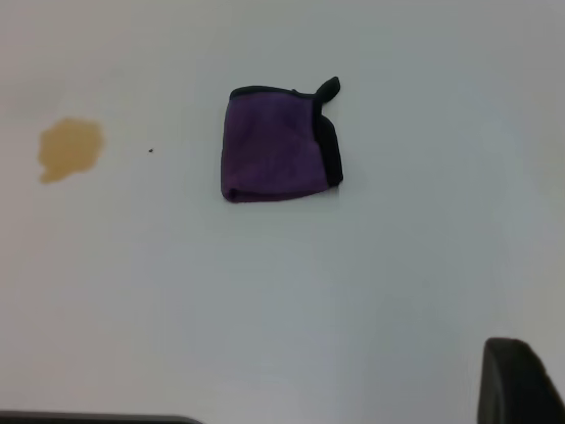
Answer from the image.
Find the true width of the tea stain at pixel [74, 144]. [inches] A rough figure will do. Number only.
2
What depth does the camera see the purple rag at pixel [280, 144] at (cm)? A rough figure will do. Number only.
58
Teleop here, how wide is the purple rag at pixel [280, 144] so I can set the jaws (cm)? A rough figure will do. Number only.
11
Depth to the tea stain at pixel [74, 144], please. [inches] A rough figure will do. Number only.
23
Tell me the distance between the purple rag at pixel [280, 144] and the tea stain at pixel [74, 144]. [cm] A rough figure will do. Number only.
20
